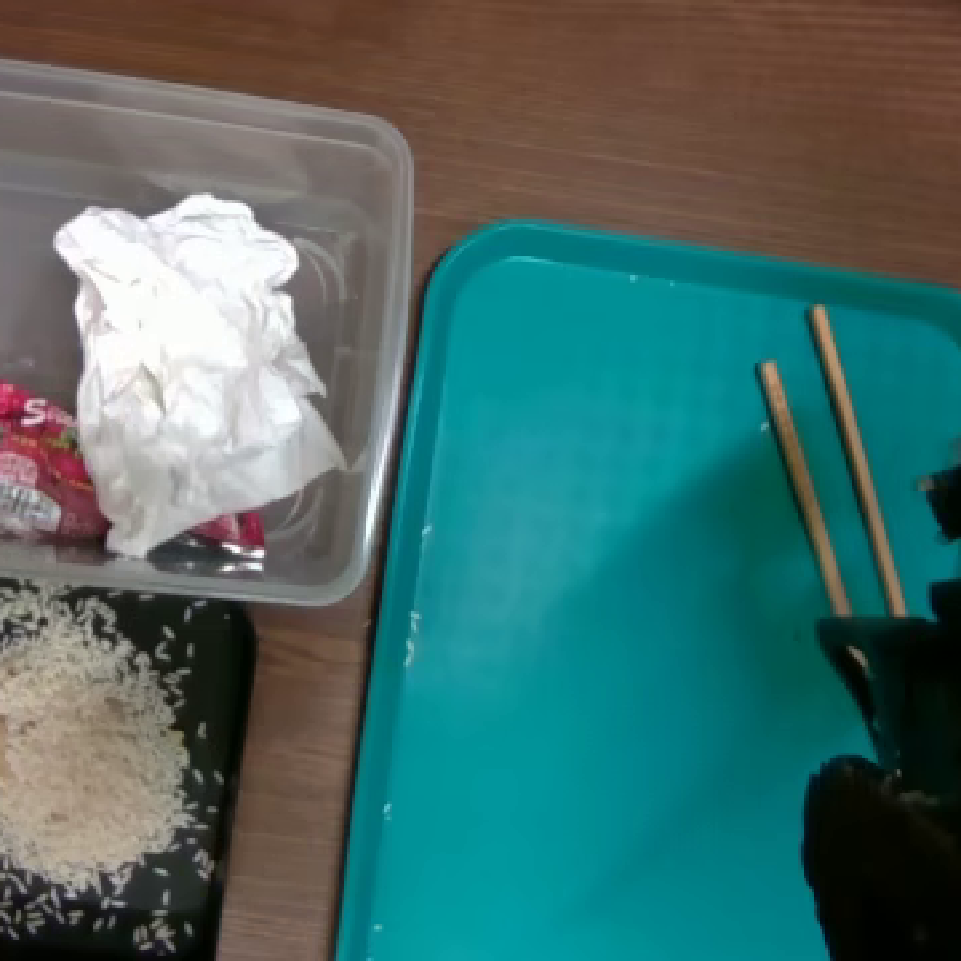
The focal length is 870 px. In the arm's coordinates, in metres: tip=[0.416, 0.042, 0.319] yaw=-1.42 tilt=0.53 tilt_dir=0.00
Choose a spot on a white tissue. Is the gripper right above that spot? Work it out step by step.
White tissue: pixel (206, 441)
Where the gripper would land: (333, 599)
Error right in the image ≈ -0.056 m
Error up in the image ≈ 0.070 m
Image right, in the arm's axes = (cos(yaw), sin(yaw)) = (cos(-1.42), sin(-1.42)) = (0.150, -0.989)
Image up, in the arm's axes = (-sin(yaw), cos(yaw)) = (0.989, 0.150)
Move = error right × image right + error up × image up = -0.056 × (0.150, -0.989) + 0.070 × (0.989, 0.150) = (0.061, 0.066) m
Goal = tip + move = (0.416, 0.042) + (0.061, 0.066) = (0.477, 0.108) m
Distance to move = √(0.061² + 0.066²) = 0.090 m
Lined up (within 0.02 m)? 0.090 ≥ 0.02, so no
